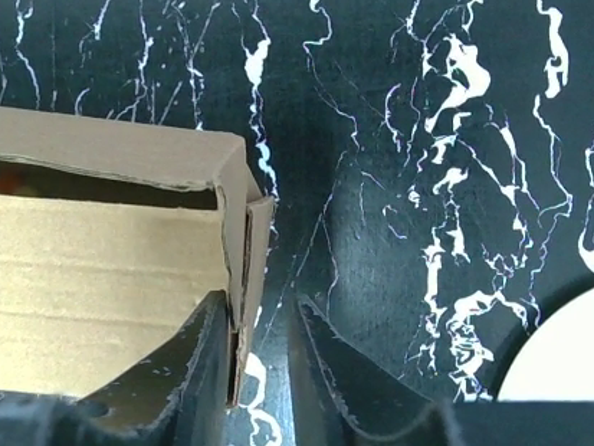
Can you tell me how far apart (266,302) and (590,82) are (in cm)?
23.3

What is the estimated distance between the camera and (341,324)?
1.137ft

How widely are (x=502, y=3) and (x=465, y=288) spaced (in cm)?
17.1

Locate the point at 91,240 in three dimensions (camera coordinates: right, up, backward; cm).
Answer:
(-6.1, -0.5, -16.4)

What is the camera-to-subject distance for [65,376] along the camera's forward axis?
0.171m

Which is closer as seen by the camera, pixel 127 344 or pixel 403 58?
pixel 127 344

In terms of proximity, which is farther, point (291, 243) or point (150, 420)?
point (291, 243)

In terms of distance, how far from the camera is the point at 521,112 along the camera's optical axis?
0.344 meters

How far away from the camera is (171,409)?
76mm

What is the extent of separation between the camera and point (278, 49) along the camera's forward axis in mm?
342

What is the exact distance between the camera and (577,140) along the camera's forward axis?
1.130ft

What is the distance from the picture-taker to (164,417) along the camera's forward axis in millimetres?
71

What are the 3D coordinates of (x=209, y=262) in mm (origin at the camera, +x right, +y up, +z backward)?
(-26, -12, -164)

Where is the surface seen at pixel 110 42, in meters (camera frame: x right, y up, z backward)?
(-0.115, 0.111, -0.341)

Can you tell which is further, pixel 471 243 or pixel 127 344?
pixel 471 243

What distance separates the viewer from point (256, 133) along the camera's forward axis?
343mm

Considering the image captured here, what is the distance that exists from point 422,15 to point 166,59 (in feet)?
0.513

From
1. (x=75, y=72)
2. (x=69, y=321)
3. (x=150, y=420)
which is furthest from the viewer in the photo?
(x=75, y=72)

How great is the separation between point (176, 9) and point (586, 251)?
0.943 feet

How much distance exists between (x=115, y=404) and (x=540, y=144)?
32.6cm

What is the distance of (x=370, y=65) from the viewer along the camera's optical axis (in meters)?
0.343

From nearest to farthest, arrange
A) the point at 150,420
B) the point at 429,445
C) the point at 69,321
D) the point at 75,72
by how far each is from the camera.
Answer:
the point at 429,445
the point at 150,420
the point at 69,321
the point at 75,72

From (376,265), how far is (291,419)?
0.109 meters
